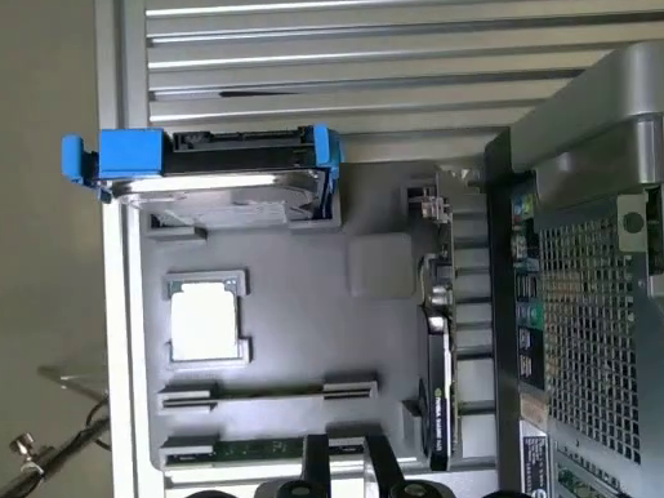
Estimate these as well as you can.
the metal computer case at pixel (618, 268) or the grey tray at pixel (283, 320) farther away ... The grey tray.
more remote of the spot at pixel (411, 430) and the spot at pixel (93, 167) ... The spot at pixel (411, 430).
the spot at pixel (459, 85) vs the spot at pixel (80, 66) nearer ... The spot at pixel (459, 85).
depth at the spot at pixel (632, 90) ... 0.210 m.
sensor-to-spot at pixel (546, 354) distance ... 0.312 m.
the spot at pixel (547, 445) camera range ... 0.348 m.
